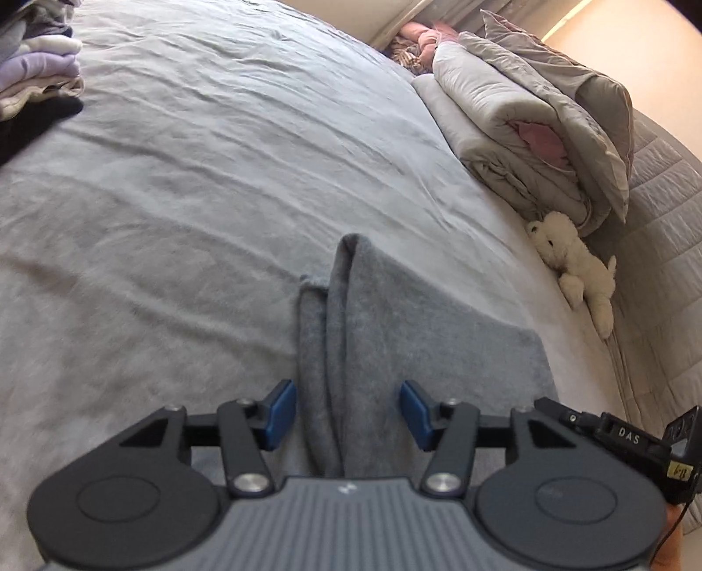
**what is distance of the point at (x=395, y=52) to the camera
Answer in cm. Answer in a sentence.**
In camera coordinates, the point at (x=395, y=52) has a depth of 155.2 cm.

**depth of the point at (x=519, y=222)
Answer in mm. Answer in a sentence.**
The point at (x=519, y=222) appears at a camera distance of 635 mm.

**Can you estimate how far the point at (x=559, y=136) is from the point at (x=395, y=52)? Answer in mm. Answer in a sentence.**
The 3D distance between the point at (x=395, y=52) and the point at (x=559, y=136) comes to 1578 mm.

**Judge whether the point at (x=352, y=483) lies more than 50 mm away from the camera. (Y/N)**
Y

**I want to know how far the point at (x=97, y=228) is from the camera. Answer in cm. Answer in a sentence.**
The camera is separated from the point at (x=97, y=228) by 13.5 cm.

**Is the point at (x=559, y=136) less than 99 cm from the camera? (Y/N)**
Y

